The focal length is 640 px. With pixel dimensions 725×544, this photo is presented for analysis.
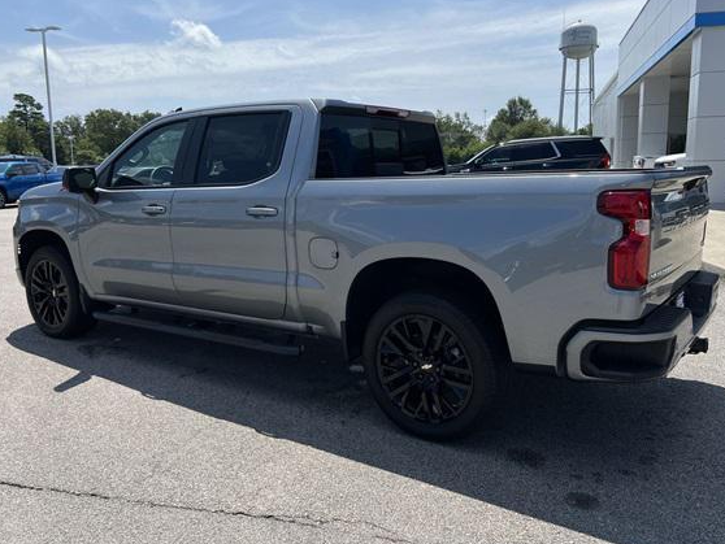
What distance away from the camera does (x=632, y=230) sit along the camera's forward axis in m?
2.91

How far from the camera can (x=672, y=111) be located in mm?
35378

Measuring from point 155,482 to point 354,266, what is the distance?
5.17 ft

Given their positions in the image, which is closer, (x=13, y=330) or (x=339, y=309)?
(x=339, y=309)

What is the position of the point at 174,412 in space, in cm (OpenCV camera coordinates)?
(-123, 92, 426)

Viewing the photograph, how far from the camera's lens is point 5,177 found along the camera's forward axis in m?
22.8

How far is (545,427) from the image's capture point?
391 centimetres

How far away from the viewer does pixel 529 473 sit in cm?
336

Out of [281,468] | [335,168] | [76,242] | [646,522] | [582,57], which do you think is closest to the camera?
[646,522]

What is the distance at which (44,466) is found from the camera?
11.7 feet

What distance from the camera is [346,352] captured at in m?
3.99

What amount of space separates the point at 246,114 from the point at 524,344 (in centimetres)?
253

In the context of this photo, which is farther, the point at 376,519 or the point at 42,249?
the point at 42,249

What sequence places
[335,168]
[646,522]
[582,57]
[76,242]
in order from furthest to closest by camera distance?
1. [582,57]
2. [76,242]
3. [335,168]
4. [646,522]

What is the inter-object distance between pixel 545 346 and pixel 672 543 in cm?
101

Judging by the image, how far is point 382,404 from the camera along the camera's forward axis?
3.87m

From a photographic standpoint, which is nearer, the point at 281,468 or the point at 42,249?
the point at 281,468

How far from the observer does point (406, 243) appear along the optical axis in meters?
3.52

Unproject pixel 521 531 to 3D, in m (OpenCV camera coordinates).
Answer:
(0.71, 1.16, 2.85)

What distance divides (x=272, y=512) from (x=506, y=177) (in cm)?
202

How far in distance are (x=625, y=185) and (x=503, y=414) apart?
1.80 meters

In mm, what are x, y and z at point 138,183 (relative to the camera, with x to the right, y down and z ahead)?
(-1756, -694, 5054)

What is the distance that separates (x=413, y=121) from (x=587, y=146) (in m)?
11.3
